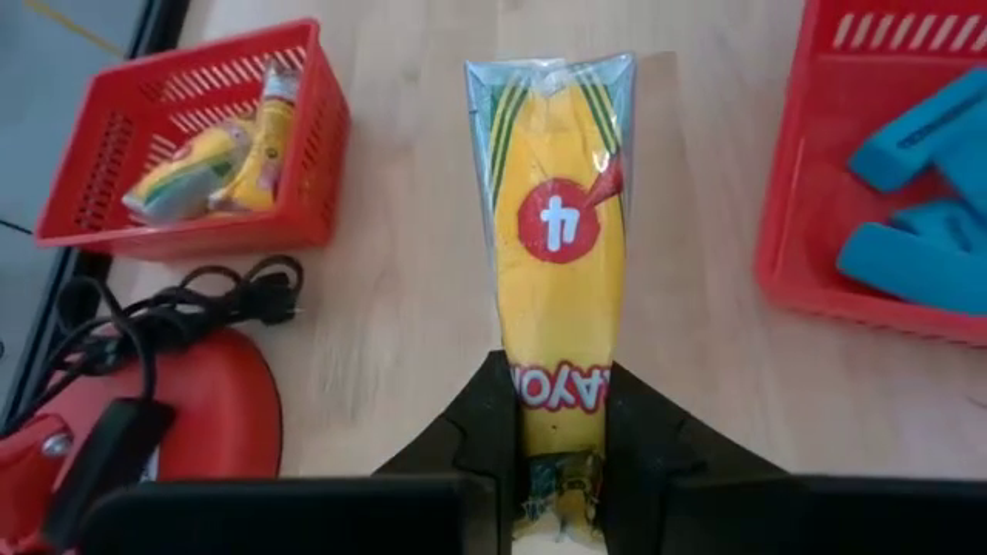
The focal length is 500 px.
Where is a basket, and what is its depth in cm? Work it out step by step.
Position in the image: (170, 93)
Edge pixels: (66, 154), (347, 130)
Size in pixels = sqrt((347 - 66)**2 + (154 - 130)**2) = 282 px
Real size ~ 15.1 cm
Distance = focal length * real size / size in pixels = 500 * 15.1 / 282 = 26.8 cm
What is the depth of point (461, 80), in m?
0.286
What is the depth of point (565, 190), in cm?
8.8
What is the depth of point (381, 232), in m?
0.266
